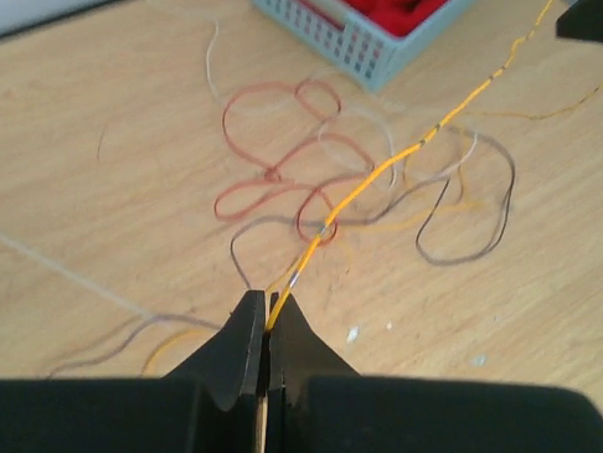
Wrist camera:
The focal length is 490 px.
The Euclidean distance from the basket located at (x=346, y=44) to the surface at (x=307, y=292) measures 10.8 inches.
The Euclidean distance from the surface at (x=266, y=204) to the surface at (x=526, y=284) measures 10.5 inches.
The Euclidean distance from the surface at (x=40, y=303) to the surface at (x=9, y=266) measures 1.8 inches.
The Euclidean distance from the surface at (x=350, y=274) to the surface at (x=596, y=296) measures 9.7 inches.
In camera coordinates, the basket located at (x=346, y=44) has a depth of 21.0 inches.
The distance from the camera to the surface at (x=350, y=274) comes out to 18.0 inches.
